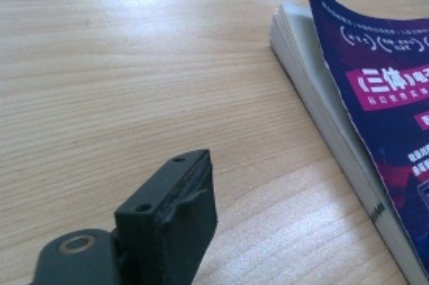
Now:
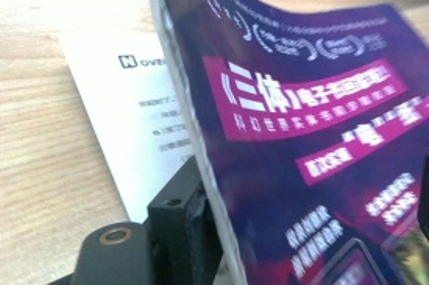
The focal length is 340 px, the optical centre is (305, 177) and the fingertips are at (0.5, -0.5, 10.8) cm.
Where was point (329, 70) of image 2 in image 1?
out of view
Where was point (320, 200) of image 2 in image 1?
out of view
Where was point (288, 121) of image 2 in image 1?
[407, 94]
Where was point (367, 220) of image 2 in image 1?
out of view
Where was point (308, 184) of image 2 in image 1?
[423, 129]
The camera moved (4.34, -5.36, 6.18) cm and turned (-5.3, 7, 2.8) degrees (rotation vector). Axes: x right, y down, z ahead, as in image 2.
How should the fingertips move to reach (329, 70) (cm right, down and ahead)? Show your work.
In image 1: out of view, so can't triangulate
Depth by eye ≈ 16.5 cm
Right of the camera = (x - centre x) * depth / focal length = (329 - 305) * 16.5 / 340 = 1.2 cm
Down from the camera = (y - centre y) * depth / focal length = (70 - 177) * 16.5 / 340 = -5.2 cm
Offset = (right, down, depth) - fingertips = (1.2, -5.2, 16.5) - (0.5, -0.5, 10.8) = (0.7, -4.7, 5.7) cm
Is that point where the fingertips would close? no
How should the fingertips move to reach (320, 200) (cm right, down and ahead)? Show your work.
In image 1: out of view, so can't triangulate
Depth by eye ≈ 12.7 cm
Right of the camera = (x - centre x) * depth / focal length = (320 - 305) * 12.7 / 340 = 0.6 cm
Down from the camera = (y - centre y) * depth / focal length = (200 - 177) * 12.7 / 340 = 0.9 cm
Offset = (right, down, depth) - fingertips = (0.6, 0.9, 12.7) - (0.5, -0.5, 10.8) = (0.1, 1.4, 1.9) cm
Is that point where the fingertips would close? no
